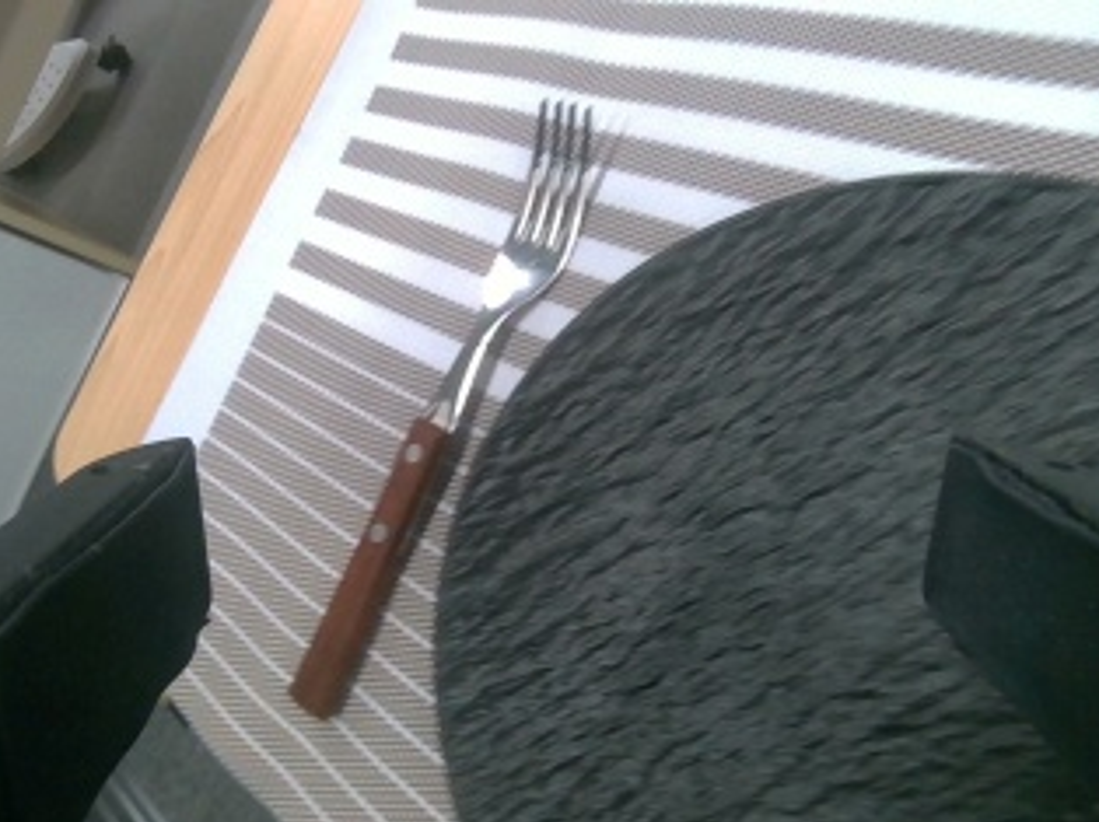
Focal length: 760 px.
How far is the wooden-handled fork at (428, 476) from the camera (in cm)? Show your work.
Physical size: about 21.2 cm
Opposite edges: (324, 720), (588, 106)
Size in pixels = sqrt((588 - 324)^2 + (720 - 106)^2) = 668 px
Distance = focal length * physical size / size in pixels = 760 * 21.2 / 668 = 24.1 cm
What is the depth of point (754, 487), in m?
0.18
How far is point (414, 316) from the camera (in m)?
0.26
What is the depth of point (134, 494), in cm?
7.9
